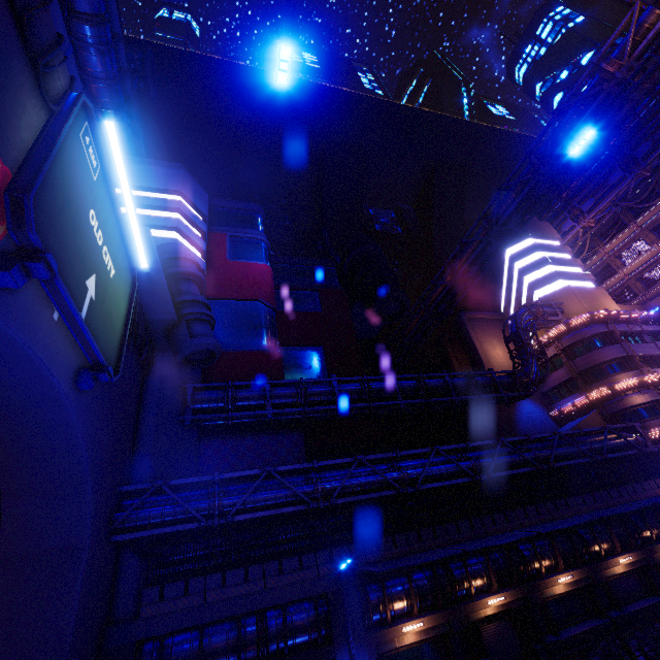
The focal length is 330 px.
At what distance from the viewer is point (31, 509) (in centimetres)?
1132

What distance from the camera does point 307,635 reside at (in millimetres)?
14953

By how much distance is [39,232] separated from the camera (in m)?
7.16

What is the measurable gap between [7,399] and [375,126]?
70951 mm

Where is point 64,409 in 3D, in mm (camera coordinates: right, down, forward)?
(-8279, 2492, 10289)

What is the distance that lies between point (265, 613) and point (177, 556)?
16.2 feet

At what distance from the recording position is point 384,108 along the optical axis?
66750mm

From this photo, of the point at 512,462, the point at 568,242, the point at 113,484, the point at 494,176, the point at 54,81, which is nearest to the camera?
the point at 54,81

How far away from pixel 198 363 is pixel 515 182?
2380 centimetres

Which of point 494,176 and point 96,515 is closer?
point 96,515

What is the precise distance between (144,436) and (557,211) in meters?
64.3

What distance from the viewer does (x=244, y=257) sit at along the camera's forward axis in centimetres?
3300

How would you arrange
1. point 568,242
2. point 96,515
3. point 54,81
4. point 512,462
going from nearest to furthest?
1. point 54,81
2. point 96,515
3. point 512,462
4. point 568,242

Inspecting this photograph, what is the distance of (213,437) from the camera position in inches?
845

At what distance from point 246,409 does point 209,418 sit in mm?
3208

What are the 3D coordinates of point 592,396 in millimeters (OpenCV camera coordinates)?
(26593, 6740, 33438)

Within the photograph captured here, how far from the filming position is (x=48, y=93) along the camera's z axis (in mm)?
8602

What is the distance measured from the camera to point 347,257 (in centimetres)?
5394

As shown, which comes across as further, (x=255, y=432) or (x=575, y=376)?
(x=575, y=376)

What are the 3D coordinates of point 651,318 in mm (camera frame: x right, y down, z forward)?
(37082, -1369, 38094)

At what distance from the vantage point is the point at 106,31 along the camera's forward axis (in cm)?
2688

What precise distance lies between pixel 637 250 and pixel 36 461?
6788 centimetres

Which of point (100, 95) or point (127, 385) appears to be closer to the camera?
point (127, 385)
